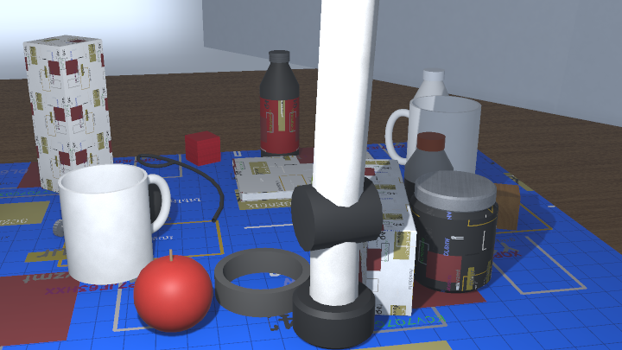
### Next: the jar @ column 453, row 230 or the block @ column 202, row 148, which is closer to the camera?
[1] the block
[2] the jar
2

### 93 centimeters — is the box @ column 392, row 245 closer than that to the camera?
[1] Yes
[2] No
1

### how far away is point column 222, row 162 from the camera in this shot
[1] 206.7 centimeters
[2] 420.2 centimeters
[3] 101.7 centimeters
3

